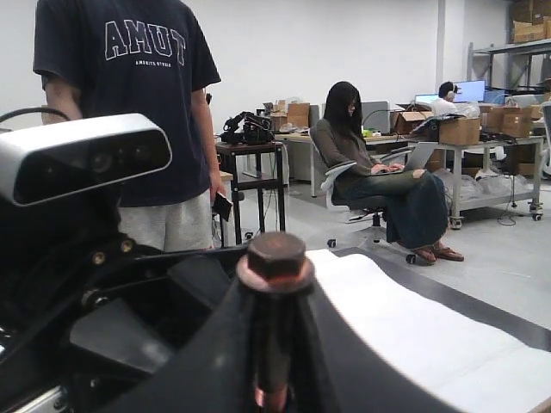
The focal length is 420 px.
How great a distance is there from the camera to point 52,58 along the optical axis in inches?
39.67

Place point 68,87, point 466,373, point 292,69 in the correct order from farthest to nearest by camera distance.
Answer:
point 292,69 → point 68,87 → point 466,373

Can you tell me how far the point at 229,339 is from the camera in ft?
0.268

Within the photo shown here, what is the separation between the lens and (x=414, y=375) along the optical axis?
0.453 metres

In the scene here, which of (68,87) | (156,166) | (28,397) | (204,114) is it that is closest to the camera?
(28,397)

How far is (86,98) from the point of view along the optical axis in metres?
1.092

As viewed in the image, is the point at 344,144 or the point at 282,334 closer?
the point at 282,334

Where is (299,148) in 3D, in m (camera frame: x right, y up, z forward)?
(0.299, 0.490, 5.331)

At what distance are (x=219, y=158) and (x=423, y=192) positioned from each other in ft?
4.278

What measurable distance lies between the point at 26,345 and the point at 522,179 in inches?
175.32

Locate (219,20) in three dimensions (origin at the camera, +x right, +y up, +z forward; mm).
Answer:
(-618, 1859, 4724)

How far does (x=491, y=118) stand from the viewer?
3.675 meters

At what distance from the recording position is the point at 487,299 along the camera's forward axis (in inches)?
89.46

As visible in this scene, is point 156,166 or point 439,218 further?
point 439,218

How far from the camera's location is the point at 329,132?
2990 millimetres

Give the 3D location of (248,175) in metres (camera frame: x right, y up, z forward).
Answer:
(-0.155, 0.069, 2.402)

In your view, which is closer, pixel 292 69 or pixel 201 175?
pixel 201 175

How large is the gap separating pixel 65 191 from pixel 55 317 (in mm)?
52

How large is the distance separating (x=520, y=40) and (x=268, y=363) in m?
6.993

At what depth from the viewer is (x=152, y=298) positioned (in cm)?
18.2

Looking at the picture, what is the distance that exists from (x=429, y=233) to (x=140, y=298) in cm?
274.9

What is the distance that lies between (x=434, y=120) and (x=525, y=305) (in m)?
1.785

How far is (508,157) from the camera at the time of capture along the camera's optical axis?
4.146 metres
